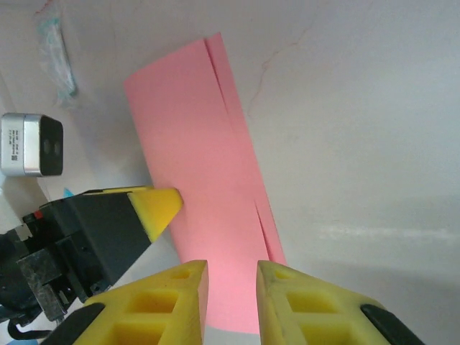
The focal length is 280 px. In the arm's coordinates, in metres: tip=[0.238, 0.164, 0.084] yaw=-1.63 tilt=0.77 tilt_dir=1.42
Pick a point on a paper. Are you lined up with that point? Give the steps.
Paper: pixel (201, 194)
Where the gripper would land if lowered vertically: (332, 199)
Error right in the image ~ -0.102 m
Error up in the image ~ -0.034 m
Image right, in the arm's axes = (cos(yaw), sin(yaw)) = (cos(-1.63), sin(-1.63)) = (-0.059, -0.998)
Image up, in the arm's axes = (-sin(yaw), cos(yaw)) = (0.998, -0.059)
Move = error right * image right + error up * image up = -0.102 * (-0.059, -0.998) + (-0.034) * (0.998, -0.059) = (-0.028, 0.104) m
Goal = tip + move = (0.238, 0.164) + (-0.028, 0.104) = (0.210, 0.268) m
Length of the move = sqrt((-0.028)**2 + 0.104**2) = 0.108 m
Lined up (within 0.02 m)? 0.108 >= 0.02, so no
